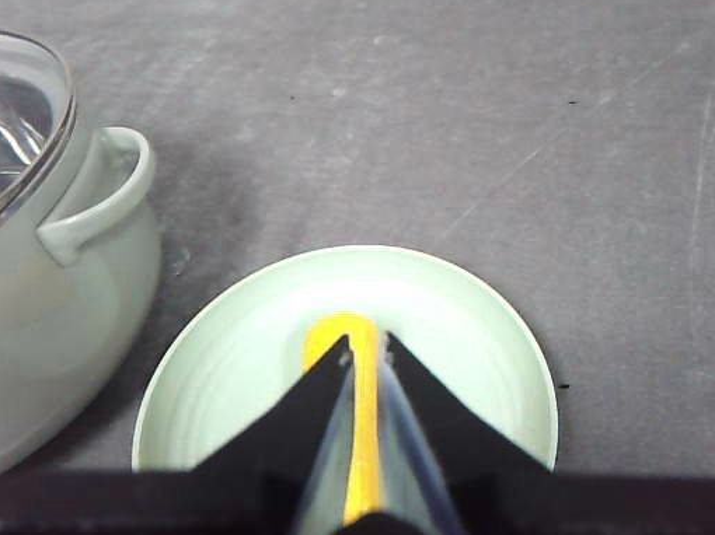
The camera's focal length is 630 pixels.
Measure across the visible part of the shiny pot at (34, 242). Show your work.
True size ≈ 21.8 cm
Opposite edges: (33, 42), (33, 448)
Size in pixels = 448 - 42 = 406 px
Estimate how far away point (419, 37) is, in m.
0.586
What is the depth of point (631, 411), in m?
0.312
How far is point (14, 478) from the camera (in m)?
0.328
